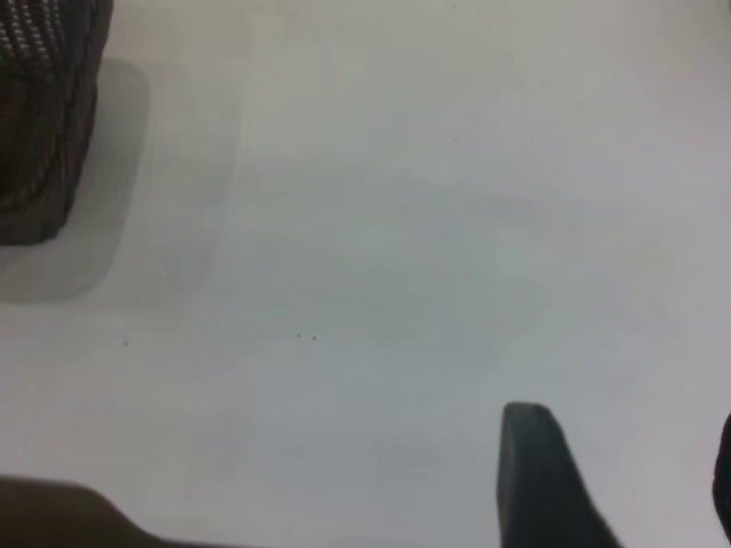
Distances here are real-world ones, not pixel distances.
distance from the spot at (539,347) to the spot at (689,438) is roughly 105 millimetres
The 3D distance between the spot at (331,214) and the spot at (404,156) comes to 75 millimetres.
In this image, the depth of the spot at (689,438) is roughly 439 millimetres.
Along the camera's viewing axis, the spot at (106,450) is 413 millimetres out.
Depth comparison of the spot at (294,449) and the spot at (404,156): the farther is the spot at (404,156).
